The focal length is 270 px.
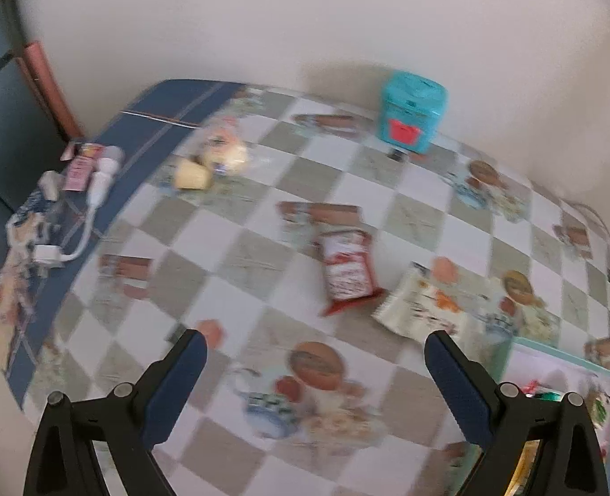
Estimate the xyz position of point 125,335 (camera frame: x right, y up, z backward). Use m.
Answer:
(-0.193, -0.092, -0.236)

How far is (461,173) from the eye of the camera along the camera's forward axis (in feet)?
1.062

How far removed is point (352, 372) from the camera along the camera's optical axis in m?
0.218

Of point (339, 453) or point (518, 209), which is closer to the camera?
point (339, 453)

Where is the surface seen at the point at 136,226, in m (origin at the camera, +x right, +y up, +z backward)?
(-0.215, 0.029, -0.301)

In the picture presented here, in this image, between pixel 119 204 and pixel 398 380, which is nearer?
pixel 398 380

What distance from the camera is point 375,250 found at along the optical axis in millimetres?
272

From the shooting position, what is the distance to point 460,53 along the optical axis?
9.69 inches

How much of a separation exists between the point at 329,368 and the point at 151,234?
9.83 inches

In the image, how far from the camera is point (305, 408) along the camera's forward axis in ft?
0.670

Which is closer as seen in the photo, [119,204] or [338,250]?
[338,250]

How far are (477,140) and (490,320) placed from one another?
0.888 feet

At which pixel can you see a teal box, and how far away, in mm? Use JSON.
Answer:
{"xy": [413, 113], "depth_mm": 281}

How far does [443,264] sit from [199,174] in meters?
0.295

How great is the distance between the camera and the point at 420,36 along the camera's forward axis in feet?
0.841

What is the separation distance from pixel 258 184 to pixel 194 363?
260 millimetres

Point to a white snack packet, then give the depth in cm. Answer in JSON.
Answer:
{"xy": [422, 309], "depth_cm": 22.3}

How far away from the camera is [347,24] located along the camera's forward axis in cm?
28.8

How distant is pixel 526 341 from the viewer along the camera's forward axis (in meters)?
0.188

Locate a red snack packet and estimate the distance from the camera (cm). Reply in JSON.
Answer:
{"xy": [345, 269], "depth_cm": 23.8}
